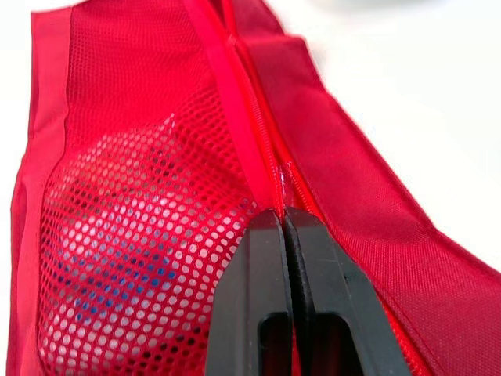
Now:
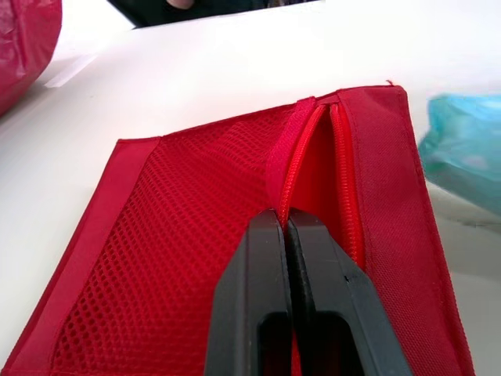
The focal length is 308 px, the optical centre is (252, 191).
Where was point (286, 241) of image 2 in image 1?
on the gripper
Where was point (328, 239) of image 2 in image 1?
on the gripper
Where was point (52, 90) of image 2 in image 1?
out of view
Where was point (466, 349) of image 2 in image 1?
on the gripper
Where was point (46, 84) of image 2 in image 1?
out of view
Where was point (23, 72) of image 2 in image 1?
out of view
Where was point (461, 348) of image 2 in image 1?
on the gripper
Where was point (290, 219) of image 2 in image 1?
on the gripper
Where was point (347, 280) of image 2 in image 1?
on the gripper
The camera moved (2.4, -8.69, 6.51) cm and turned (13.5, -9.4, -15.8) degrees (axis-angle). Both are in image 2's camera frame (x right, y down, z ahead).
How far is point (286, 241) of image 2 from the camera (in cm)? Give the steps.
Same point in image 1: it moves with the camera, so can't triangulate
Estimated depth ≈ 8.3 cm
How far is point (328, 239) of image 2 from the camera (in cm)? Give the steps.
Same point in image 1: it moves with the camera, so can't triangulate
Estimated depth ≈ 7.3 cm
